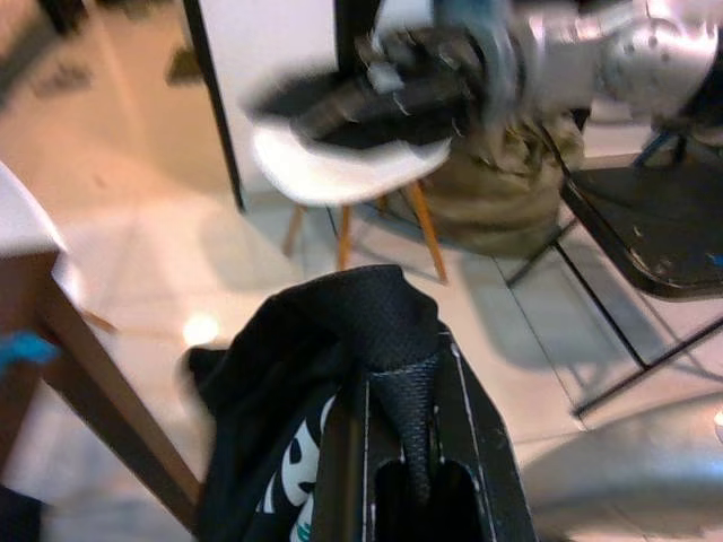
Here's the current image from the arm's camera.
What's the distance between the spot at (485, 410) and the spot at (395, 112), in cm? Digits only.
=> 16.1
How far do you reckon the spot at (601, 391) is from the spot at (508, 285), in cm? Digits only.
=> 32.3
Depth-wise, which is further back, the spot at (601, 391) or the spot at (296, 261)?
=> spot at (296, 261)
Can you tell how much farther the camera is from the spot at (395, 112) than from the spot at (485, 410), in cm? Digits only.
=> 13.0
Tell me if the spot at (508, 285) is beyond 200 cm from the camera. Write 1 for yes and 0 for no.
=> 0
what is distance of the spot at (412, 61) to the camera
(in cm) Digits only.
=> 21.5
